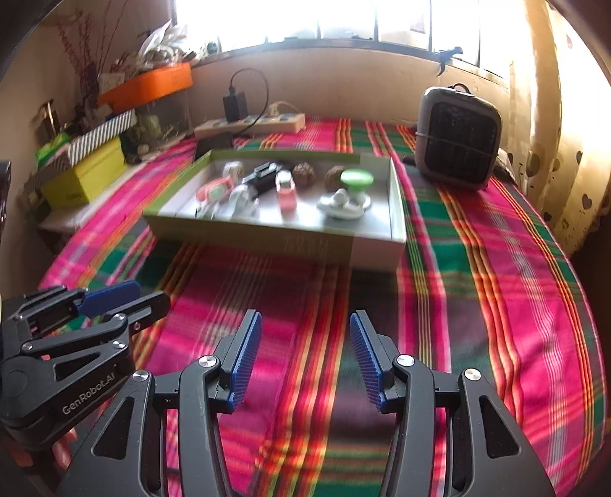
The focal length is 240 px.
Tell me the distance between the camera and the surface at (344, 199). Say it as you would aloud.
Twenty centimetres.
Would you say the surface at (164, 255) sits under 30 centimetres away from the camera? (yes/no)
Yes.
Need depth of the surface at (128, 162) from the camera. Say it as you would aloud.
Forty-three centimetres.
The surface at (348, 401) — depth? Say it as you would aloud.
Eleven centimetres.
